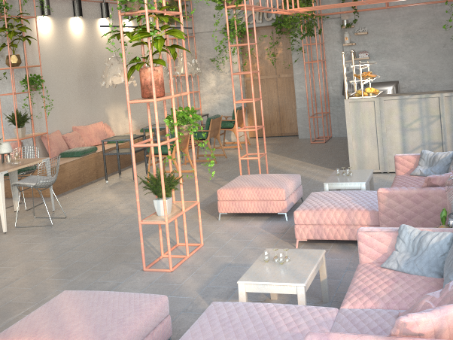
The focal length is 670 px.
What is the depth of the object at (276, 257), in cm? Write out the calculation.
Edge pixels: (263, 258), (290, 258)
Physical size: about 21.3 cm
Size in pixels = 290 - 263 = 27 px
Distance from the camera = focal length * physical size / size in pixels = 670 * 21.3 / 27 = 528.6 cm
